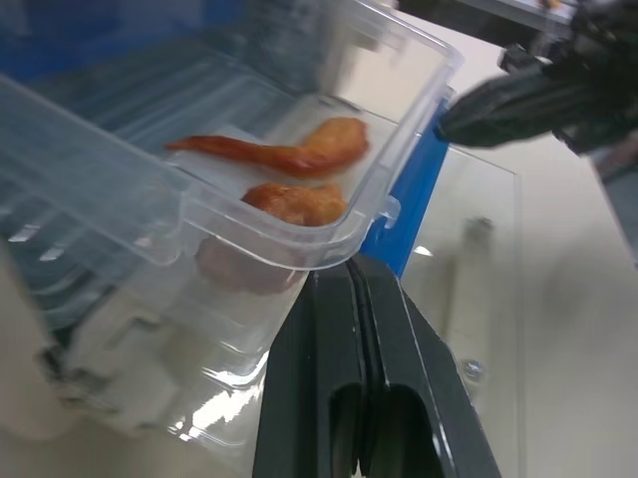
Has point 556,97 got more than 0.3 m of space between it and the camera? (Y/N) N
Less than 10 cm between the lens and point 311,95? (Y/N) N
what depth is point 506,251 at about 24.3 cm
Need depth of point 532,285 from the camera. about 22.7 cm
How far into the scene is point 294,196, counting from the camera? about 13.9 cm
